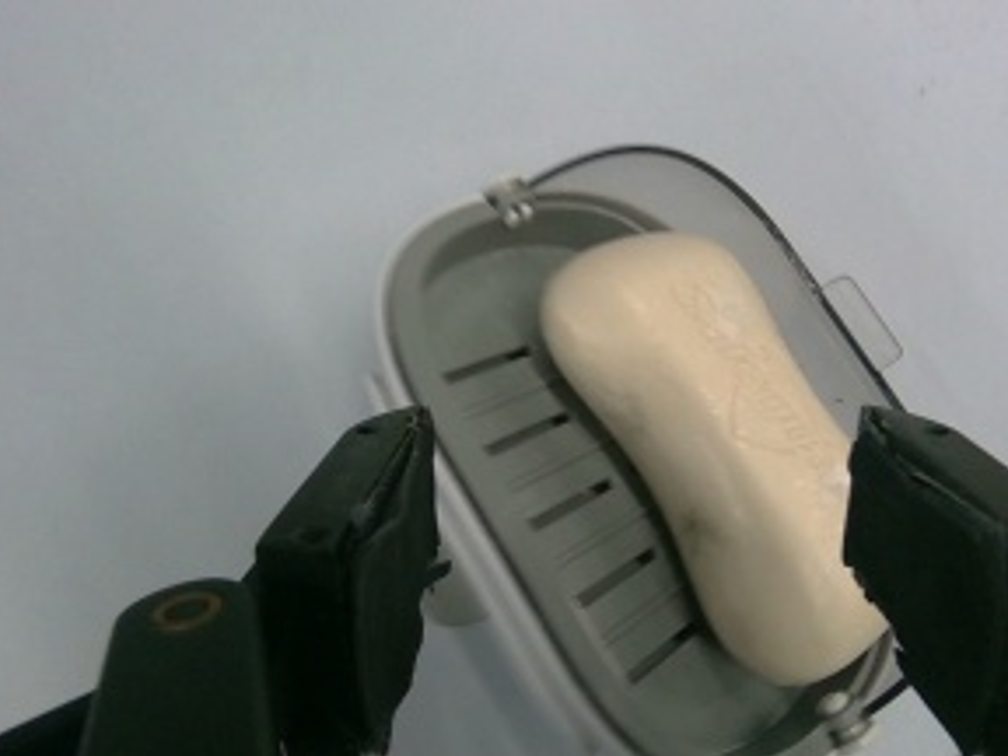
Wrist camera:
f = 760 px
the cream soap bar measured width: 37 mm
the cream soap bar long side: 91 mm
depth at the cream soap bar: 139 mm
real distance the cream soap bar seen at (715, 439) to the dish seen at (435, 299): 62 mm
